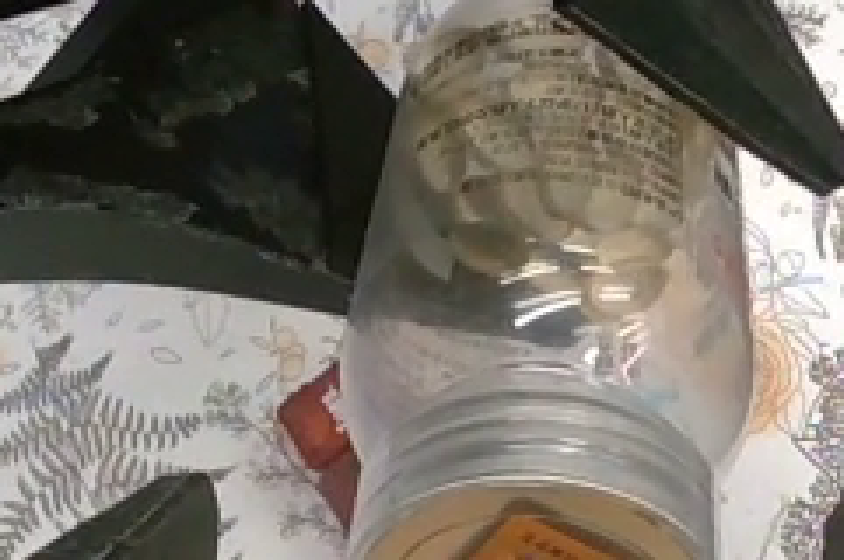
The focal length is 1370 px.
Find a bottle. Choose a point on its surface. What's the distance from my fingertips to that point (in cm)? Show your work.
Where the fingertips would meet: at (512, 519), depth: about 14.9 cm
Bottle: at (544, 355), depth: about 14.7 cm
Ahead = object depth - fingertip depth = 14.7 - 14.9 = -0.2 cm
Right of the fingertips: about 0.3 cm
Down from the fingertips: about -1.8 cm
Distance = sqrt(ahead^2 + right^2 + down^2) = sqrt((-0.2)^2 + 0.3^2 + (-1.8)^2) = 1.8 cm
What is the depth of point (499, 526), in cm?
13.9
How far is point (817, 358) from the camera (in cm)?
44.1
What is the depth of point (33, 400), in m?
0.50
